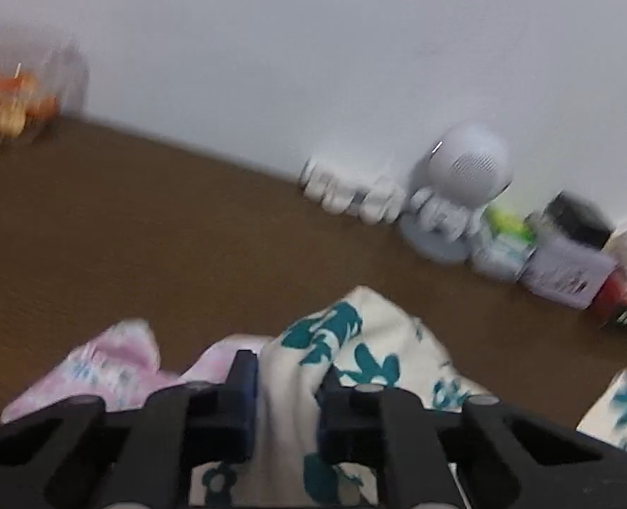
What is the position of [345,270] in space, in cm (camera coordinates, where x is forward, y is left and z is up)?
(46.2, -2.8, -1.4)

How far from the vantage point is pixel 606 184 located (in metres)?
0.550

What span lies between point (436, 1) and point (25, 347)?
46.1 cm

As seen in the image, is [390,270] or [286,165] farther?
[286,165]

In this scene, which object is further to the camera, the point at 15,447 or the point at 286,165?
the point at 286,165

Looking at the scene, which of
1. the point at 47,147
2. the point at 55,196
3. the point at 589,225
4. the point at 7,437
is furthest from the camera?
the point at 589,225

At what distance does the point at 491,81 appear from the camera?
0.505m

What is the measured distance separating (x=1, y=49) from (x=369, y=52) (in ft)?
1.281

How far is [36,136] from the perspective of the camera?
47.1cm

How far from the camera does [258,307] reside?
383mm

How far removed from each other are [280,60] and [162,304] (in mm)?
288

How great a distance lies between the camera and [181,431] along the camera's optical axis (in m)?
0.083

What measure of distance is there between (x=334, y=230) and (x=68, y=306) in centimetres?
26.9

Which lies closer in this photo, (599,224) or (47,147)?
(47,147)

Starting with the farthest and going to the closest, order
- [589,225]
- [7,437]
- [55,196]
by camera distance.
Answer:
[589,225], [55,196], [7,437]

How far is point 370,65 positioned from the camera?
19.92 inches

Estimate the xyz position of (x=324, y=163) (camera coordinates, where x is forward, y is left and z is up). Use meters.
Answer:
(0.558, -0.012, 0.096)

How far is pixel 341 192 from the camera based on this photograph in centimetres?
54.0

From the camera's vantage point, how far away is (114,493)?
0.208ft

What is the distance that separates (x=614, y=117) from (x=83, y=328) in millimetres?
557

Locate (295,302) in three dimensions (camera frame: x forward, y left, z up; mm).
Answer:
(401, 14, -37)

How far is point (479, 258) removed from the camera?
0.540m

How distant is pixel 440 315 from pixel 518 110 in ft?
0.788
